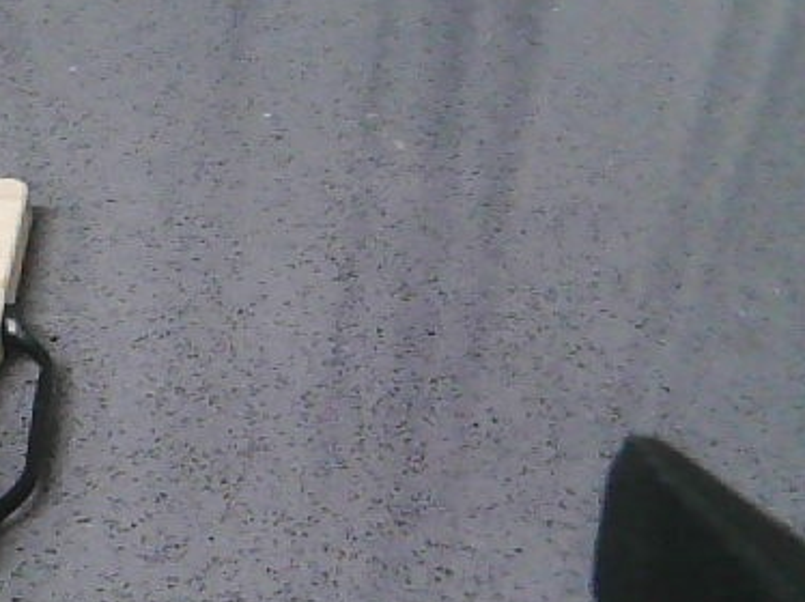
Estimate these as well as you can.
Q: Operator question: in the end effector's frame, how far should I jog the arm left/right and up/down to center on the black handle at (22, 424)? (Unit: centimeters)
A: left 9.5 cm / down 12.5 cm
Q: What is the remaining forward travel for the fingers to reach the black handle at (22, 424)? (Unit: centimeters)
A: about 22.7 cm
